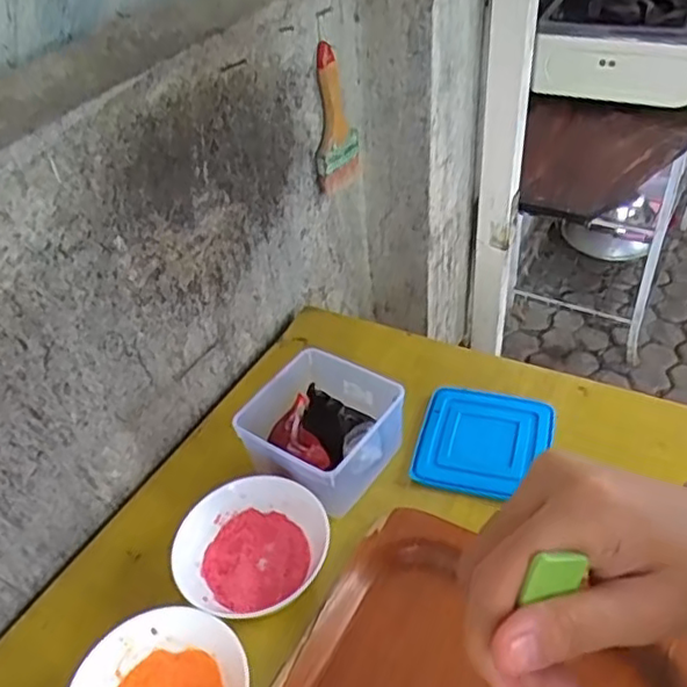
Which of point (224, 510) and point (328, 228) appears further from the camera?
point (328, 228)

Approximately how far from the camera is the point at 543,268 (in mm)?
2144

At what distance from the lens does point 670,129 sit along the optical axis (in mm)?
1324

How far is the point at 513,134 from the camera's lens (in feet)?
3.606

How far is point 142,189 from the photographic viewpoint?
2.180 feet

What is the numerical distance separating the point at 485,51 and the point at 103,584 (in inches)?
34.30

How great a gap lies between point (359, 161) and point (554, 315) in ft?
4.011

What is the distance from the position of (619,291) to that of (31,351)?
1.885 m

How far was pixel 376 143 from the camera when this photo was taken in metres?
1.001

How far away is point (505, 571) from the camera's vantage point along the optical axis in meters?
0.201

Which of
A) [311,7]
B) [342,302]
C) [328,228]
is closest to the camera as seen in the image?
[311,7]

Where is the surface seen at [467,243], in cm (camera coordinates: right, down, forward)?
(23.0, -18.7, 126.5)

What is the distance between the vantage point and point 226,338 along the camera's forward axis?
0.858 meters

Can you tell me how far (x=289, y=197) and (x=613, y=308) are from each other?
145.8 centimetres

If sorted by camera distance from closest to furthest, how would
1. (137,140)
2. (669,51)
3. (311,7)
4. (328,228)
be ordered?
(137,140) < (311,7) < (328,228) < (669,51)

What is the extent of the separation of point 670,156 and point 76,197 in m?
1.116

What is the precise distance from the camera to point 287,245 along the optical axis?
0.930 meters

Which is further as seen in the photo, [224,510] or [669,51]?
[669,51]

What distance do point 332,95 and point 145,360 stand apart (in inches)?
16.42

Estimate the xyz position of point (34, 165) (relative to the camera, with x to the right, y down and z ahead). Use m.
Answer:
(-0.253, -0.145, 0.555)

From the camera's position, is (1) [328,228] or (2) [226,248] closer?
(2) [226,248]

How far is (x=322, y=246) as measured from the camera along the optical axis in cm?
101.7

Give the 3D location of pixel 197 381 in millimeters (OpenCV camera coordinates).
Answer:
(-178, 46, 829)
